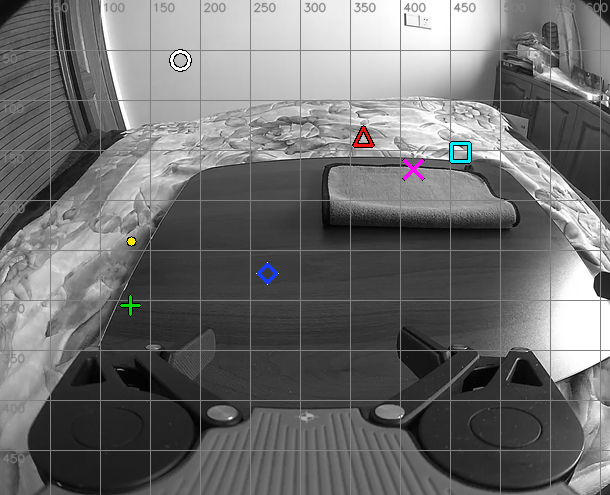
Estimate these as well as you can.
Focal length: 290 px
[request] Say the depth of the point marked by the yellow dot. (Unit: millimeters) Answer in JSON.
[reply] {"estimate_mm": 393}
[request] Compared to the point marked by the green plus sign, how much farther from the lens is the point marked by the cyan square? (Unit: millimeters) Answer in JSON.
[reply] {"estimate_mm": 264}
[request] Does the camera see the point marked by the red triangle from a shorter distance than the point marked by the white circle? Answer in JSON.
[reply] {"estimate": true}
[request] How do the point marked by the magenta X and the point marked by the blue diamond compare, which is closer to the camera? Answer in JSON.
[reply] {"estimate": "point marked by the blue diamond"}
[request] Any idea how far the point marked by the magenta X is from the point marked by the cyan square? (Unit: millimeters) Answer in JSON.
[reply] {"estimate_mm": 211}
